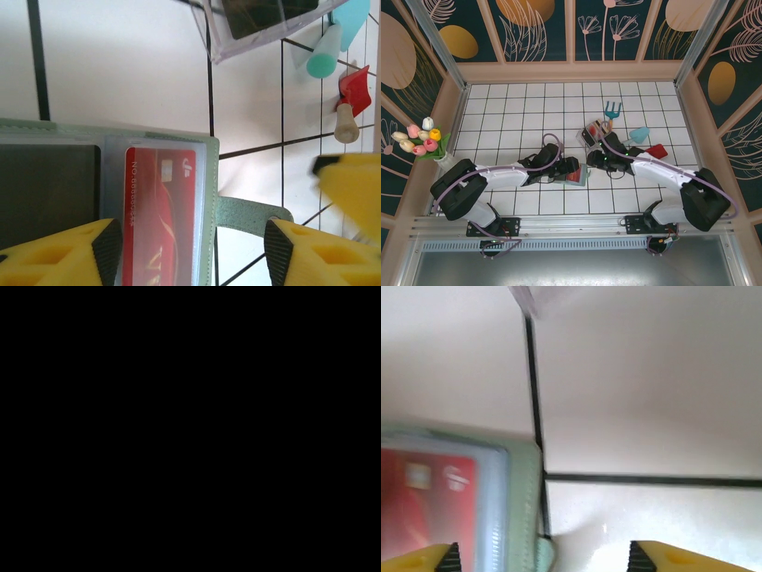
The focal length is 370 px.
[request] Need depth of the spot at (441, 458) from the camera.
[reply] roughly 6.4 inches
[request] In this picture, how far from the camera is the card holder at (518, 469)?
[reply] roughly 6.0 inches
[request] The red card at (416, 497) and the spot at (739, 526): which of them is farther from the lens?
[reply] the red card at (416, 497)
